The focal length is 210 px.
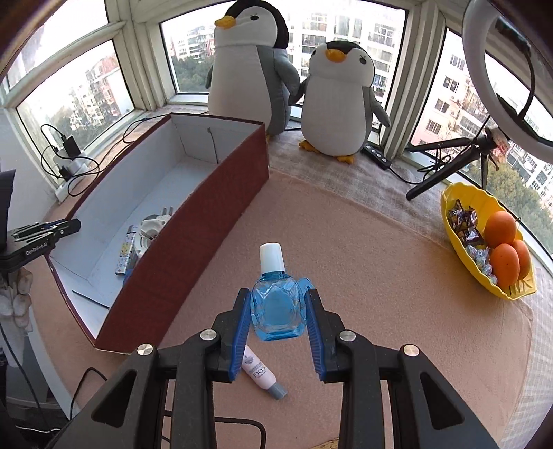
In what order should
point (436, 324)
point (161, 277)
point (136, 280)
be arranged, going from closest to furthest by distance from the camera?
point (136, 280) → point (161, 277) → point (436, 324)

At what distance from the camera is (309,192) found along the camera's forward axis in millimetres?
317

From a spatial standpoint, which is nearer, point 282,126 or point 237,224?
point 237,224

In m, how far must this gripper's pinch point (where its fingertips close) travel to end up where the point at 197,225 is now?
0.126

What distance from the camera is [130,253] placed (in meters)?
0.260

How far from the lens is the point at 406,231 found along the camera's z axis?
28.1cm

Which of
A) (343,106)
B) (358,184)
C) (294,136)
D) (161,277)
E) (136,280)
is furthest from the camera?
(294,136)

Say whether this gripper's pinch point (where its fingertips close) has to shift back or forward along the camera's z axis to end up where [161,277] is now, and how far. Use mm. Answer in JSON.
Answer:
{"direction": "forward", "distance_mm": 52}

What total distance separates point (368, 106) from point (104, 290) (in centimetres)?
49.3

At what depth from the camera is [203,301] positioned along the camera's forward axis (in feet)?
0.777

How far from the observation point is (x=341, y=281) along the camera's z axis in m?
0.247

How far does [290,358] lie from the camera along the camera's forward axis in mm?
204

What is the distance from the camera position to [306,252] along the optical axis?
0.879 feet

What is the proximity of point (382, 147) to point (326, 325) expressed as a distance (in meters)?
0.410

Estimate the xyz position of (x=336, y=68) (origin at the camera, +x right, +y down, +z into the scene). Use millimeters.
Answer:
(85, -249, 227)

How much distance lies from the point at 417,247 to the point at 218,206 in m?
0.280

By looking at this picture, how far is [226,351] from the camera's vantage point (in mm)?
72

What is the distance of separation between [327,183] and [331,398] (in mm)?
304

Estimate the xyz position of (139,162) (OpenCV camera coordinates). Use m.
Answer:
(-0.224, -0.126, 0.278)

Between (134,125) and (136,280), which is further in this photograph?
(134,125)

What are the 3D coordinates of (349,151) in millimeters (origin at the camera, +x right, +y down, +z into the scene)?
(125, -156, 335)

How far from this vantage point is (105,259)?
0.855 feet

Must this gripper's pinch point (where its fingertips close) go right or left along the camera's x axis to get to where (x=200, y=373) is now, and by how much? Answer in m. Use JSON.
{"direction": "left", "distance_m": 0.026}

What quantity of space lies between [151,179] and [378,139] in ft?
1.473

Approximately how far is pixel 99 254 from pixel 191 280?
19.5cm

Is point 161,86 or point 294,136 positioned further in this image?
point 161,86

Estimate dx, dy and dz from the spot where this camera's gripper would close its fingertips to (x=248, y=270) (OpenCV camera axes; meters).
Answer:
(-0.037, 0.001, 0.128)
